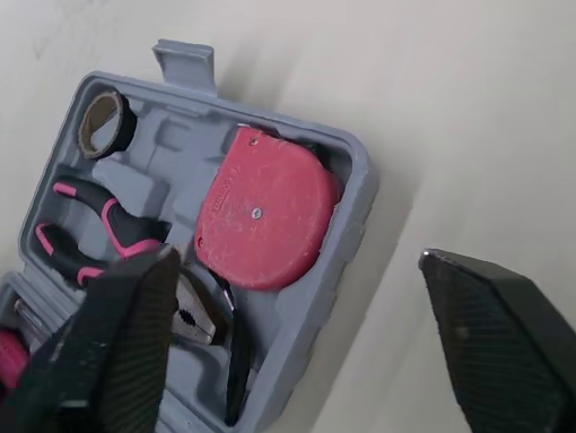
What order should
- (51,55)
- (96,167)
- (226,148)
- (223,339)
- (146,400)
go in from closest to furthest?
1. (146,400)
2. (223,339)
3. (226,148)
4. (96,167)
5. (51,55)

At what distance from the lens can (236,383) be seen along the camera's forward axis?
6.29 inches

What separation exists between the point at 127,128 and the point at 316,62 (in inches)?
4.35

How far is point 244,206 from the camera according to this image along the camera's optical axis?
16.7 cm

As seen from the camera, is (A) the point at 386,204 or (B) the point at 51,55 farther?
(B) the point at 51,55

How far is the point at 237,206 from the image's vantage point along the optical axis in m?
0.169

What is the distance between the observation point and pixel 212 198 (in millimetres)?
178

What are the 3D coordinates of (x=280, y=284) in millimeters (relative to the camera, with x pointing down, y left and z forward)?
(24, 3, 155)

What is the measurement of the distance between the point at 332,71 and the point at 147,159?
0.104 metres

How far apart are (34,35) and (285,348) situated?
362mm

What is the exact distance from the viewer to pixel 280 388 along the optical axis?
15.3 centimetres

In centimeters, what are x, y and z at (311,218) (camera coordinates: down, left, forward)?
(0.1, -0.8, 15.1)

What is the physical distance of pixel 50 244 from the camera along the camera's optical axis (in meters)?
0.244

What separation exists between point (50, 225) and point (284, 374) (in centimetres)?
18.3

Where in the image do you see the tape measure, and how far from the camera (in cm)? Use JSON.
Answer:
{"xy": [267, 208], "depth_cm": 16.1}

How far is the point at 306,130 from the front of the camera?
0.165 meters

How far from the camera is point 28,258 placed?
0.252m

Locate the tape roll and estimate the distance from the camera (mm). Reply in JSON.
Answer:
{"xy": [102, 123], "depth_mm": 254}

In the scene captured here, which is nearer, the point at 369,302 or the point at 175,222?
the point at 369,302
